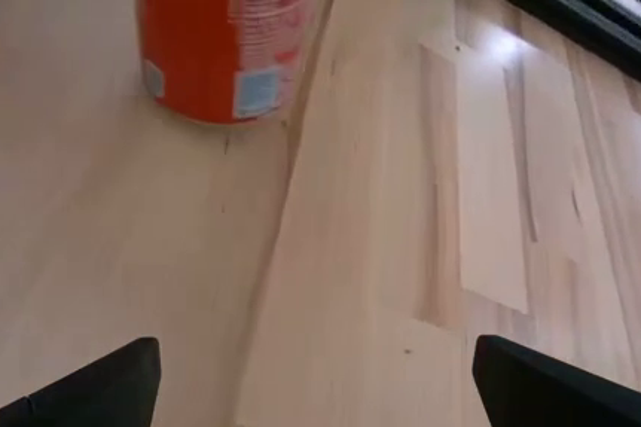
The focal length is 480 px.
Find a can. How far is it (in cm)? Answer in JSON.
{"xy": [219, 45], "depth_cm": 16.8}
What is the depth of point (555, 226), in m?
0.281
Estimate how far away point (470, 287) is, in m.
0.229
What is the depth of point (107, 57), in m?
0.204
